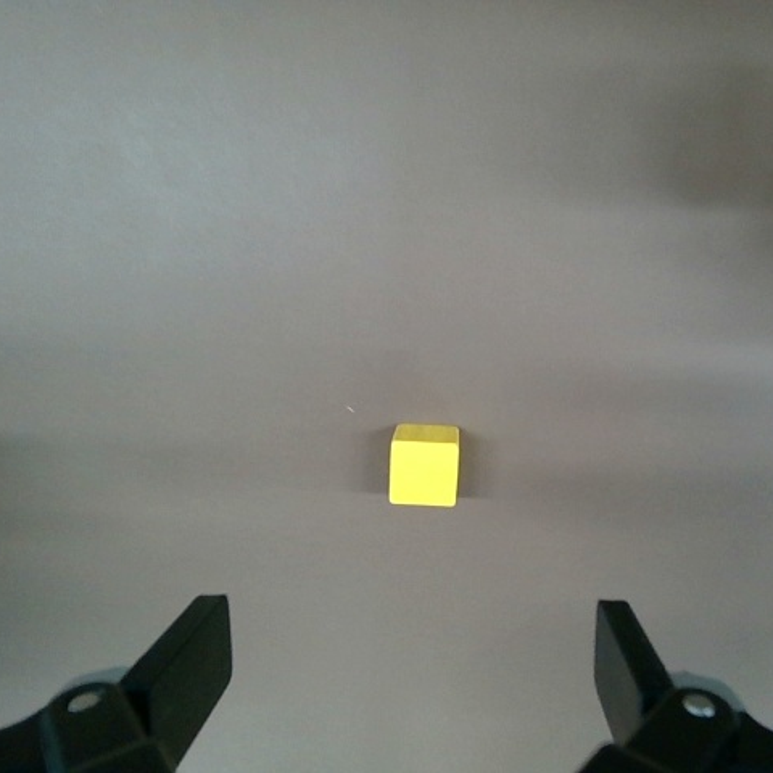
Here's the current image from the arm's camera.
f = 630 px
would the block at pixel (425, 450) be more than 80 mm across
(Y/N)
N.

